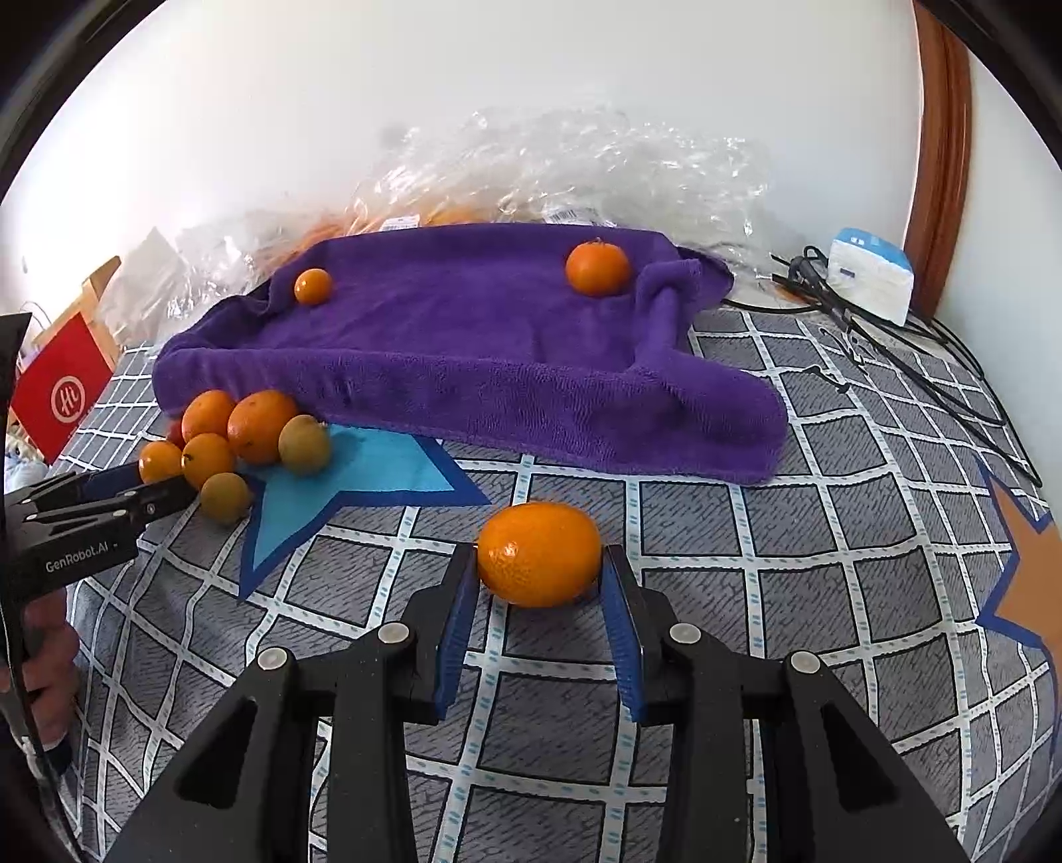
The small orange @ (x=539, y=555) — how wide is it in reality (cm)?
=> I'd say 3.4 centimetres.
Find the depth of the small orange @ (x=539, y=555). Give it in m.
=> 0.104 metres.
